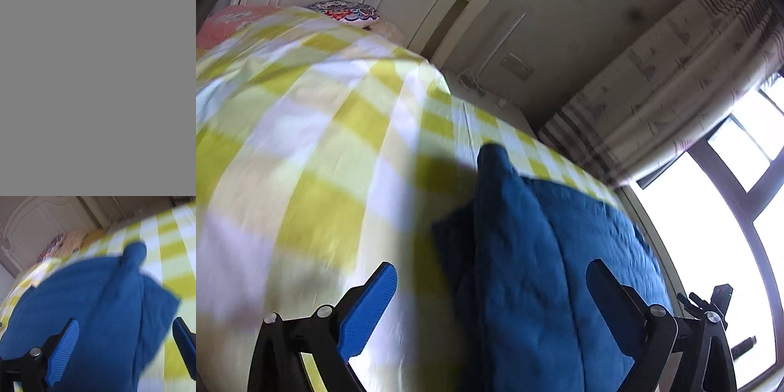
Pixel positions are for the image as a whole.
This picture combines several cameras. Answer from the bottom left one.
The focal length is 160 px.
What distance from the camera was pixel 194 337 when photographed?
79 millimetres

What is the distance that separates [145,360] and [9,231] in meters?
1.947

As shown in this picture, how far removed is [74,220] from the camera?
4.162 ft

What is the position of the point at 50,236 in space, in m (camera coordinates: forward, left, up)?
(1.474, 0.503, 0.561)

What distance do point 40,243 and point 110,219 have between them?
2.709ft

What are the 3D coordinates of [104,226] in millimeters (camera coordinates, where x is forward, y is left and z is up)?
(1223, -43, 560)

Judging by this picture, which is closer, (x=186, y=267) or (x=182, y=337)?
(x=182, y=337)

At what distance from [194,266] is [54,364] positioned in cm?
25.5

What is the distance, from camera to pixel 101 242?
22.31 inches

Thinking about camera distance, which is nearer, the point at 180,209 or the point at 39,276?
the point at 180,209

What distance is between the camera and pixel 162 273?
0.269 meters

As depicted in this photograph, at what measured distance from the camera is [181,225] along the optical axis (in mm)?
330

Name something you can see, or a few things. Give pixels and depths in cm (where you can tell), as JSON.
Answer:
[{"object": "sleeve", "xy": [134, 255]}, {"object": "white headboard", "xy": [40, 220], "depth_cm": 135.1}]

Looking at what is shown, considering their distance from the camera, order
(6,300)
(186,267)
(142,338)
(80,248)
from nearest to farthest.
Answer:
(142,338) → (186,267) → (6,300) → (80,248)

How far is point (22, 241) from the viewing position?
162.2 cm

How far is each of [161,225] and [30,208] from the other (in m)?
1.378

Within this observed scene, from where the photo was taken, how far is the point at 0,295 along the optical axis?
2.018m

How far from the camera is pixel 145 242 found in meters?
0.376
